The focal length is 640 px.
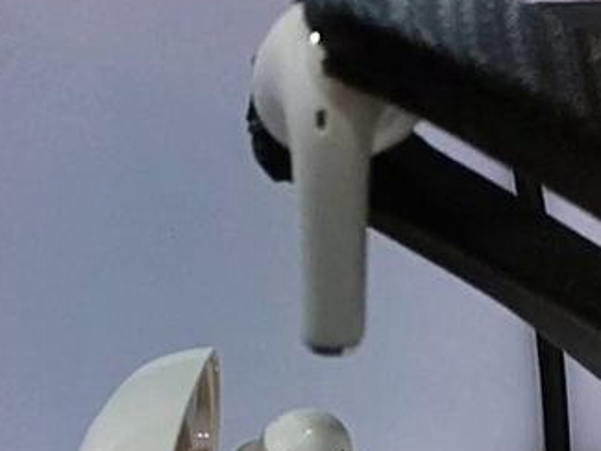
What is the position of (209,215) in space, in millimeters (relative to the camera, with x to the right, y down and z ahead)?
(-90, -10, 627)

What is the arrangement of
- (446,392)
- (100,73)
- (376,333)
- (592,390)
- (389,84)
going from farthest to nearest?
(592,390) → (446,392) → (376,333) → (100,73) → (389,84)

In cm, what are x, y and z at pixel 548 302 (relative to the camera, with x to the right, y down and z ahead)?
(2.7, 0.8, 6.5)

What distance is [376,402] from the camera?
71.8cm

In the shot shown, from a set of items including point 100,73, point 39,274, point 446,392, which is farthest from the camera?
point 446,392

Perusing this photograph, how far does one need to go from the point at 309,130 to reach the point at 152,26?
615 mm

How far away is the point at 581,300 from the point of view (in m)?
0.064

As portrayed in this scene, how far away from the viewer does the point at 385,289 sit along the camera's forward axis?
745mm

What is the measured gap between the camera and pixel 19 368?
50.6 centimetres

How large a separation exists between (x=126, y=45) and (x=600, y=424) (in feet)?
2.668

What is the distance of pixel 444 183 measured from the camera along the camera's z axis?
0.062m

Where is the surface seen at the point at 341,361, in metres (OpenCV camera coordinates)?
(0.046, 0.151, 0.695)

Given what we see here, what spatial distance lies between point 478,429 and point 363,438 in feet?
0.679

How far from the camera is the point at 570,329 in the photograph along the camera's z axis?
0.068 metres

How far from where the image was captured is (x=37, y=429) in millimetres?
506

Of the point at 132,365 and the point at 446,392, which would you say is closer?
the point at 132,365

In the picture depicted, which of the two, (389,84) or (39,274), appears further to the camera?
(39,274)

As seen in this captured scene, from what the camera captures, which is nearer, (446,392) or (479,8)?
(479,8)

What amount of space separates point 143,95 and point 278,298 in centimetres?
25.0

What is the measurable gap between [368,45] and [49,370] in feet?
1.772

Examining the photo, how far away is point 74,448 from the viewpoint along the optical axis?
52.2 centimetres

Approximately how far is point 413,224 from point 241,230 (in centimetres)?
58.8

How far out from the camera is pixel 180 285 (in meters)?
0.600
